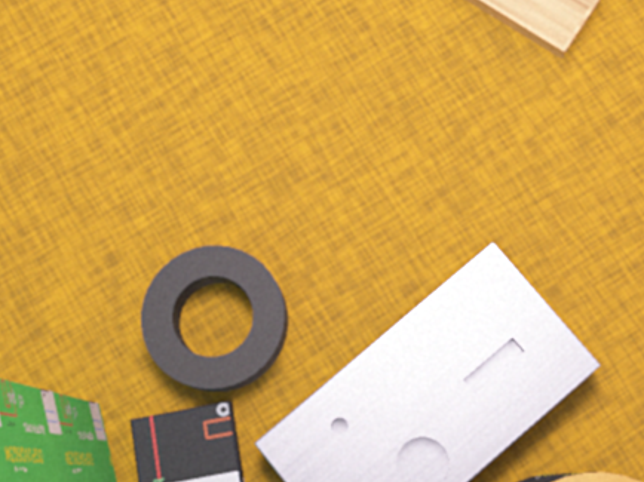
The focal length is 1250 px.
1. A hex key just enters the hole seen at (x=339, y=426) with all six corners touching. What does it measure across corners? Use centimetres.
0.7cm
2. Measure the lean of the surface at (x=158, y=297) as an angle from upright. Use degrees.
90°
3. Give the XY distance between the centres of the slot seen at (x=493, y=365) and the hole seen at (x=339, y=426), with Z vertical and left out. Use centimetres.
6.3cm
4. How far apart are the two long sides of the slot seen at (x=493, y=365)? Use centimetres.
0.7cm
